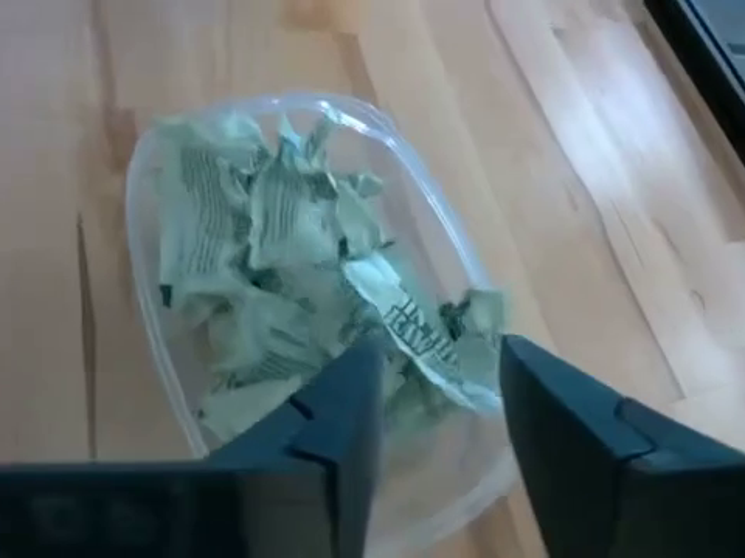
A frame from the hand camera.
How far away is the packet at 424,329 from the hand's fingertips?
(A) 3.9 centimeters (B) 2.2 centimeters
A
